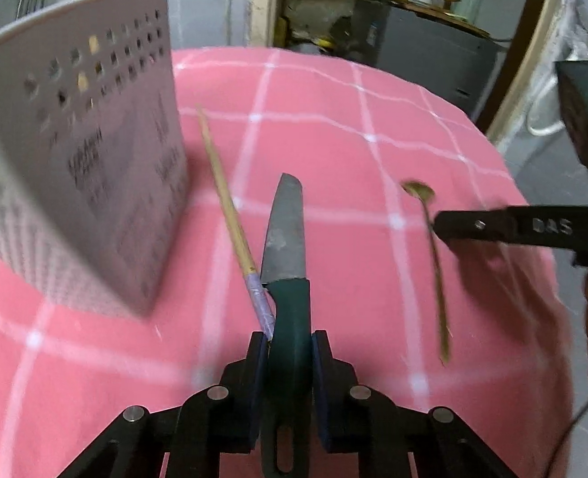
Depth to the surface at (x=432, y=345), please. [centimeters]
12.6 cm
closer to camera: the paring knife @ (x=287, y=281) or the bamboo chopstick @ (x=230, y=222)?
the paring knife
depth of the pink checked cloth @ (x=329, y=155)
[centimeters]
20.6 cm
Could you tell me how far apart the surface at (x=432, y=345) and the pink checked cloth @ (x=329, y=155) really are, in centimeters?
15.1 cm
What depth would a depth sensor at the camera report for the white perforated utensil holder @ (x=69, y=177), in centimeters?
5.7 cm
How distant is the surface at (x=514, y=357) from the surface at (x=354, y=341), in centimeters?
11.4 cm
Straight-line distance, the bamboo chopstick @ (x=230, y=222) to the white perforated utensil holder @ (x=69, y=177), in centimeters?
10.3 cm
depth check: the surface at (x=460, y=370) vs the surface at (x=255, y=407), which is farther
the surface at (x=460, y=370)
